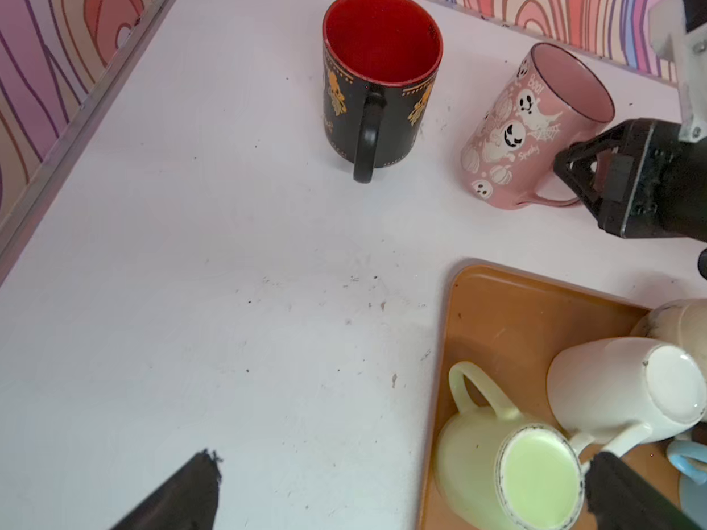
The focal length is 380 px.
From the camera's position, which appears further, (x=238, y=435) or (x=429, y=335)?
(x=429, y=335)

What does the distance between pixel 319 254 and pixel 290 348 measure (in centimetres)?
8.6

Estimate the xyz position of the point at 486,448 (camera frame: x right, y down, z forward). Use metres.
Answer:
(0.086, 0.110, 0.237)

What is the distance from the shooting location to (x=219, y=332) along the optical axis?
1.114 feet

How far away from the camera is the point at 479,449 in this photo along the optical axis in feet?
0.796

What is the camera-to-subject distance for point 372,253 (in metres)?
0.373

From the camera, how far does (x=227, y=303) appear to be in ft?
1.143

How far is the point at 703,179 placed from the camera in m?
0.194

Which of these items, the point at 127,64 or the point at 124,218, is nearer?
the point at 124,218

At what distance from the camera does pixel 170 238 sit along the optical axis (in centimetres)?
36.4

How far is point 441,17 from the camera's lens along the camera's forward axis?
49.7 centimetres

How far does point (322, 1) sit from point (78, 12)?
10.11 inches

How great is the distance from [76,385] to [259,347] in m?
0.132

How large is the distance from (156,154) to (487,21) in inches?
17.46

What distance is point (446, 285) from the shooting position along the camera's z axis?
0.368 metres

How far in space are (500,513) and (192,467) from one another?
199mm

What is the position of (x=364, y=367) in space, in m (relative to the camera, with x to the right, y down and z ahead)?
(0.012, 0.084, 0.337)

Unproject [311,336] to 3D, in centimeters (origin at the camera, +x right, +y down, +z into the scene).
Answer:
(-3.4, 5.9, 34.3)

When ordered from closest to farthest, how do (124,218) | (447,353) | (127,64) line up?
(447,353) → (124,218) → (127,64)

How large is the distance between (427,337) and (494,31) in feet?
1.343

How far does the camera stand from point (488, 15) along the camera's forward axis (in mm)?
526

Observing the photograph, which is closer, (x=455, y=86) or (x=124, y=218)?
(x=124, y=218)

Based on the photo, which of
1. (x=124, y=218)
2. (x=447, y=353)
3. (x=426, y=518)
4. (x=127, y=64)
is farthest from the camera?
(x=127, y=64)
